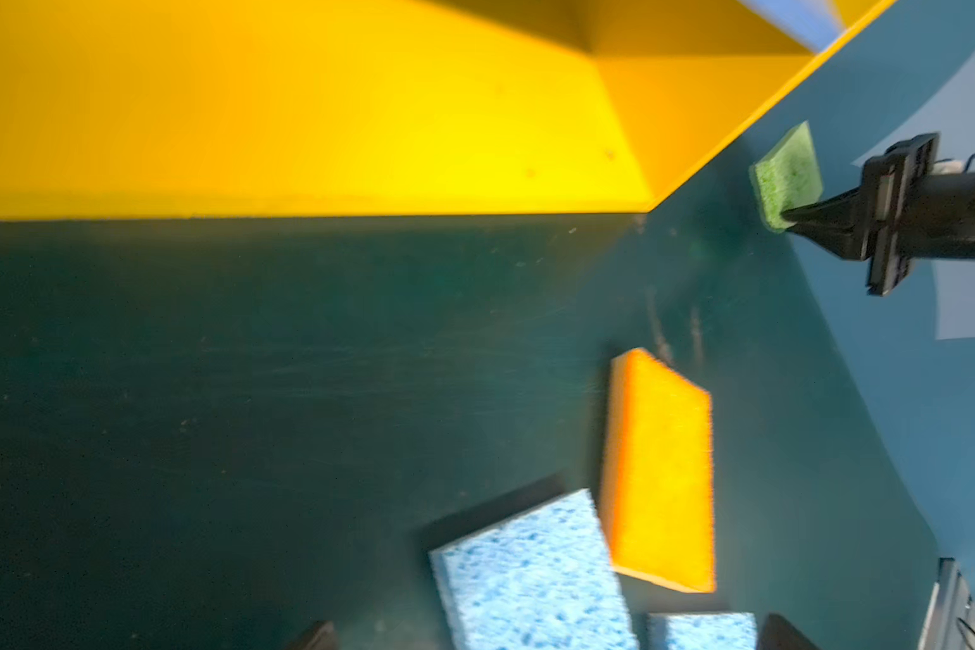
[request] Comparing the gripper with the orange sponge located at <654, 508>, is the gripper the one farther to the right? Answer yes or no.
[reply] No
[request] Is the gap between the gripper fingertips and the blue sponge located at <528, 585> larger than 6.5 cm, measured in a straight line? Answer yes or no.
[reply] Yes
